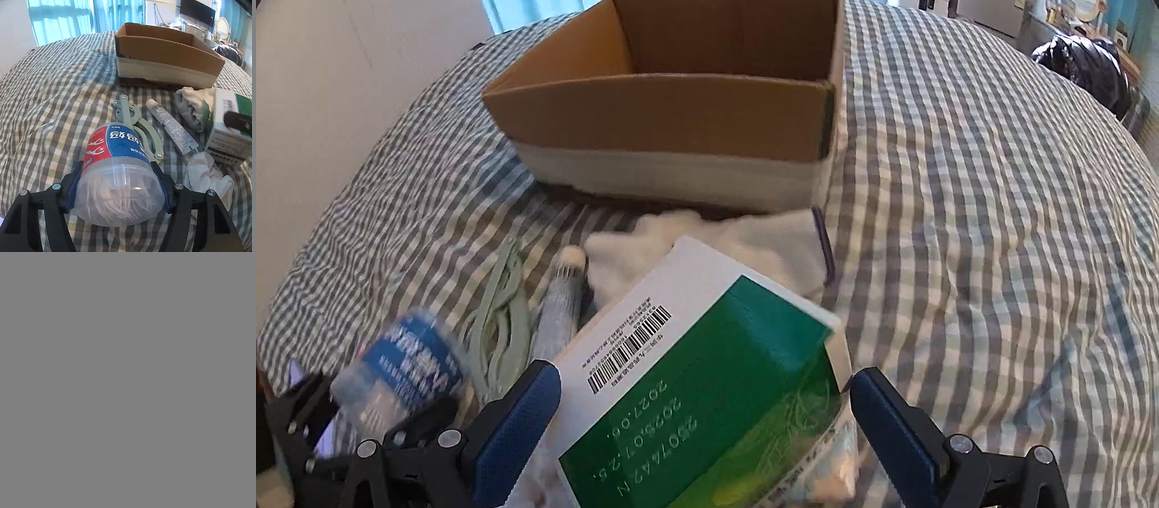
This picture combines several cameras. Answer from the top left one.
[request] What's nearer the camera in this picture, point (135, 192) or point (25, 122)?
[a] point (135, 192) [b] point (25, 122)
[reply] [a]
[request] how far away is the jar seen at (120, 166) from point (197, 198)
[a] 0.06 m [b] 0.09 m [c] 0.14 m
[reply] [a]
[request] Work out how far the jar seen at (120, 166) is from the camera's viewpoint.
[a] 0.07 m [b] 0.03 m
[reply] [a]
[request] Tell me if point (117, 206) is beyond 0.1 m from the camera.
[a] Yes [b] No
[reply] [b]
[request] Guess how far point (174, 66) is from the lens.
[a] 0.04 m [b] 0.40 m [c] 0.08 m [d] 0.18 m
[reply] [d]
